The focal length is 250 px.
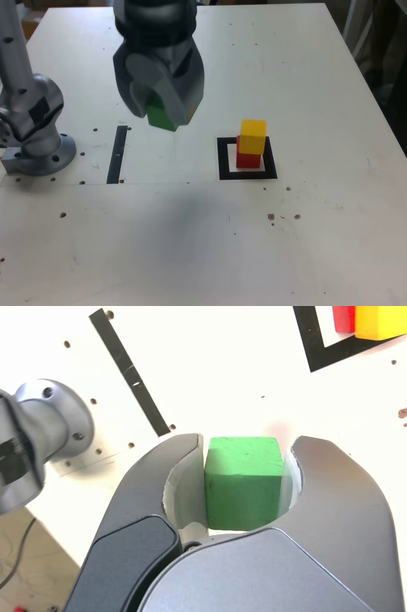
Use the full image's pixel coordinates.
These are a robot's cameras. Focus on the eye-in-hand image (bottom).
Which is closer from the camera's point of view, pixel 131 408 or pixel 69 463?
pixel 131 408

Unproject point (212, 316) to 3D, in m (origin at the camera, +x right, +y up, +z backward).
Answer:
(0.011, 0.141, -0.244)

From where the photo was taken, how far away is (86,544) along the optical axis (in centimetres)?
43.8

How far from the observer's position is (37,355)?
28.9 centimetres

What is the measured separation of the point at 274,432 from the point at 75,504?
322 millimetres

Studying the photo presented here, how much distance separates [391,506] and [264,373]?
9.29 inches

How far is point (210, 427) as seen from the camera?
11.78 inches

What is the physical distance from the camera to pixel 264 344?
9.78 inches

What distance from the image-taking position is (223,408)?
0.286m

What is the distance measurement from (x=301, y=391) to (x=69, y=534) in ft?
1.410

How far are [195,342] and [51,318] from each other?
160mm

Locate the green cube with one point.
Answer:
[243,481]

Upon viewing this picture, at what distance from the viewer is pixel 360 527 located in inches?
2.36

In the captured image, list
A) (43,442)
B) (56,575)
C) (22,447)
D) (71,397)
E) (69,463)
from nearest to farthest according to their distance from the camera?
(22,447)
(43,442)
(71,397)
(69,463)
(56,575)

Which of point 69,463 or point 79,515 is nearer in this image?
point 69,463

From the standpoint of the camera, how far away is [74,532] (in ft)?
1.404

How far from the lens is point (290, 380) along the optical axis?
0.856 feet

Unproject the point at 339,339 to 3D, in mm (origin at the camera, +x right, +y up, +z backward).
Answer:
(133, 115, -237)
